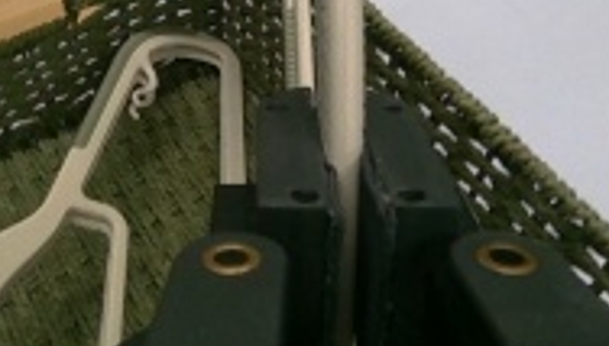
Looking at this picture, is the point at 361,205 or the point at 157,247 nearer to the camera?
the point at 361,205

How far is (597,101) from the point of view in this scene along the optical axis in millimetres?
413

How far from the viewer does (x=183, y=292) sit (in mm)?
68

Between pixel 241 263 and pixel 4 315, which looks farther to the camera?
pixel 4 315

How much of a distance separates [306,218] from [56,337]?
25.3cm

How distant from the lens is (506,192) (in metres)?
0.245

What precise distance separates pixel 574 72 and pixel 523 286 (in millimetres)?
388

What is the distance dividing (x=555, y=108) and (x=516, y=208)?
0.605ft

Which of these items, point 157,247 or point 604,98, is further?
point 604,98

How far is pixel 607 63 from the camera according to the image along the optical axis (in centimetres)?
43.2

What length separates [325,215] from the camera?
8.1cm

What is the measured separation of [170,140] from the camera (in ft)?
1.194

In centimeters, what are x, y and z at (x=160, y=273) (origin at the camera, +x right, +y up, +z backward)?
(-6.6, -4.5, -32.2)

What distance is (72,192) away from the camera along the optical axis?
274 millimetres

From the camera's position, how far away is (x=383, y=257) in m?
0.081

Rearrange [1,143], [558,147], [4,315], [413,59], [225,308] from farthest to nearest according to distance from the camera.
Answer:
[558,147]
[1,143]
[4,315]
[413,59]
[225,308]

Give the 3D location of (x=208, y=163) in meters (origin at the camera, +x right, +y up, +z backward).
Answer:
(-0.049, 0.005, -0.358)

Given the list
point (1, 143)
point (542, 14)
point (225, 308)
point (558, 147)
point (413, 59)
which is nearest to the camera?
point (225, 308)

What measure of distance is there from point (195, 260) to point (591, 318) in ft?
0.123

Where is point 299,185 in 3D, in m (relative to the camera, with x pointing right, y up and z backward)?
(-0.001, -0.001, -0.084)

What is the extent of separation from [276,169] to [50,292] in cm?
25.7

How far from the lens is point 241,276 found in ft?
0.232

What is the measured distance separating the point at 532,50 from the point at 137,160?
24.9 centimetres
